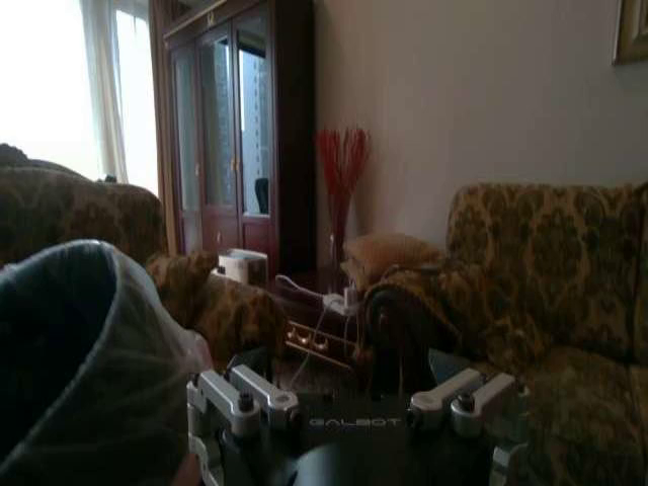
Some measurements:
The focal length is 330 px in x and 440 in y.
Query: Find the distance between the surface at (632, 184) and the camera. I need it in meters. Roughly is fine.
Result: ~1.4m
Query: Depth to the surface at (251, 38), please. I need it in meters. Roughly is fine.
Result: ~2.4m
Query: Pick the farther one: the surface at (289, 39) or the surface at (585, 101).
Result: the surface at (289, 39)
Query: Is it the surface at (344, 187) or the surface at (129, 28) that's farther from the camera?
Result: the surface at (129, 28)
